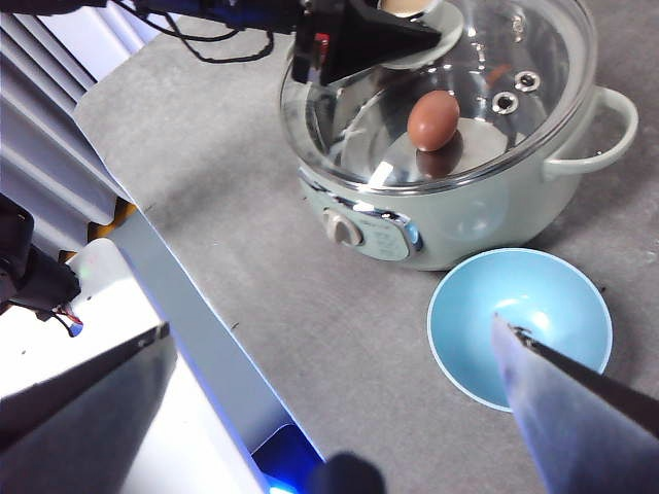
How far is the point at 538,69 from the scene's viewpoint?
0.36 meters

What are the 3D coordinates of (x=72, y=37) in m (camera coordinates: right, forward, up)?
(-0.731, 1.284, 0.575)

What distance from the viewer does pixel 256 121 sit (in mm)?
605

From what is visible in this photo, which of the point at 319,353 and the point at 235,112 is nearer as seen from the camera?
the point at 319,353

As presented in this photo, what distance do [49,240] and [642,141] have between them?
5.177 ft

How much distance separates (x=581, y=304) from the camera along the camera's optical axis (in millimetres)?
338

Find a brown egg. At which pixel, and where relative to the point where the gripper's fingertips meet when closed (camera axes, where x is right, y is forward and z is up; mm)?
[435, 118], offset (83, 263, 134)

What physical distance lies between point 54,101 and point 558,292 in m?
1.53

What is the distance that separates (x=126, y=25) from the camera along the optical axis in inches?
52.51

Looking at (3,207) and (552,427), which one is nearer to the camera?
(552,427)

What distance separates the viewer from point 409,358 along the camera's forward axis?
1.294 feet

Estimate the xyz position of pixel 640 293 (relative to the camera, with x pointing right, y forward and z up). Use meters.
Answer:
(0.240, 0.369, -0.038)

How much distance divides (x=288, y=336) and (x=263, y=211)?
0.16m

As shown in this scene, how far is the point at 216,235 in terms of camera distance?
1.726 feet

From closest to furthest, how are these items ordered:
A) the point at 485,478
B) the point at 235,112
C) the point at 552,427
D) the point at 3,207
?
the point at 552,427
the point at 485,478
the point at 3,207
the point at 235,112

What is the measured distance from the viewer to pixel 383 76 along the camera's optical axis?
43.4 centimetres

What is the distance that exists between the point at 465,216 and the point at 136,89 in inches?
23.76

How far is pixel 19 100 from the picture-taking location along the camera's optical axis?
1297 mm
